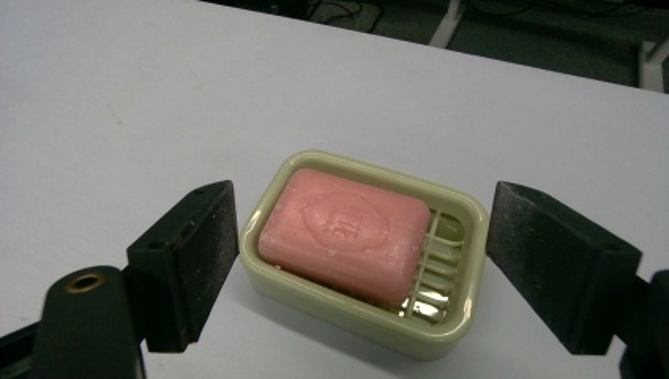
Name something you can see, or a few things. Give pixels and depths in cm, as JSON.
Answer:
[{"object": "pale green soap dish", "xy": [453, 327], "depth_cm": 15.2}]

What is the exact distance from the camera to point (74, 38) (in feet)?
1.157

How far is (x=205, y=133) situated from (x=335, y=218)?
0.154m

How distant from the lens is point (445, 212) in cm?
19.6

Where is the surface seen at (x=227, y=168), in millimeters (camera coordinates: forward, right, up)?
(249, -77, 15)

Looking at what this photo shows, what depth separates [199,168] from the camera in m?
0.250

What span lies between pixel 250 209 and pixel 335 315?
3.77 inches

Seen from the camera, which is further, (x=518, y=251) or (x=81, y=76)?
(x=81, y=76)

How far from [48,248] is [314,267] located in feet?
0.603

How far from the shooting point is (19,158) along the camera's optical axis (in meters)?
0.265

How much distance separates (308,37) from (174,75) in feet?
0.429

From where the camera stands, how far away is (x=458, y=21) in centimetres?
147.4

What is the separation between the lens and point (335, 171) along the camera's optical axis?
0.209 metres

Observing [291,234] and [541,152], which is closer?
[291,234]

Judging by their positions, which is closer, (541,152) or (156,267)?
(156,267)

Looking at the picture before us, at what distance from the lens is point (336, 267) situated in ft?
0.524

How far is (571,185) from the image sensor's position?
228 mm

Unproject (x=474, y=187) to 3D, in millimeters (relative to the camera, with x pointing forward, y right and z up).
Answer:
(231, 94, 1)
